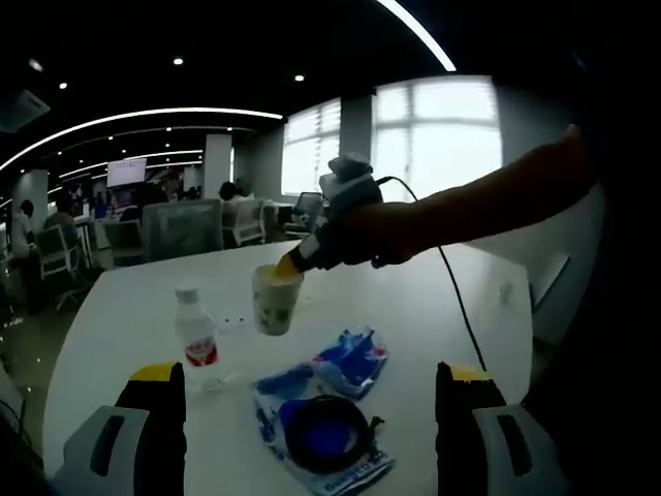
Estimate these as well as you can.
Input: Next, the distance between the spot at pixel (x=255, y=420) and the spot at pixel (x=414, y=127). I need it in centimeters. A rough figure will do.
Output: 275 cm
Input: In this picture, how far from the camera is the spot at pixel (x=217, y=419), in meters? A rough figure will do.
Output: 0.23 m
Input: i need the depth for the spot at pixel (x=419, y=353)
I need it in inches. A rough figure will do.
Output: 14 in
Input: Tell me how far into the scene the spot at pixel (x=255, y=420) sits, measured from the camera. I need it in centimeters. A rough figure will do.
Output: 24 cm
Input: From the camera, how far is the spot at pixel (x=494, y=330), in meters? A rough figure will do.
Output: 0.40 m
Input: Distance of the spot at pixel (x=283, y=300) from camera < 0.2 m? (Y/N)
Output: N
